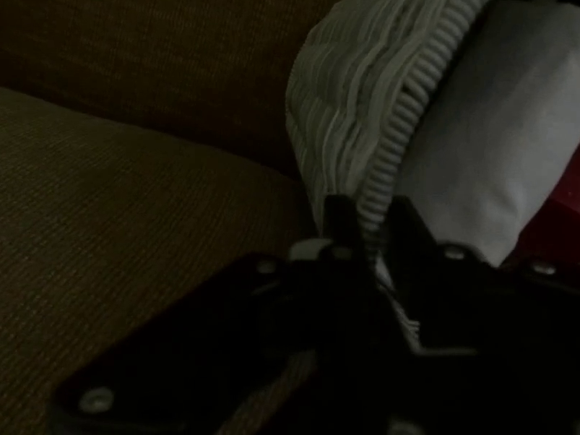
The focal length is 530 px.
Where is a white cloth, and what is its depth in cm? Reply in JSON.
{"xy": [506, 121], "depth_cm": 22.2}
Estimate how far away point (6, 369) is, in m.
0.229
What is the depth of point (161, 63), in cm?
49.2
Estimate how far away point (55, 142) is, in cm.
38.6
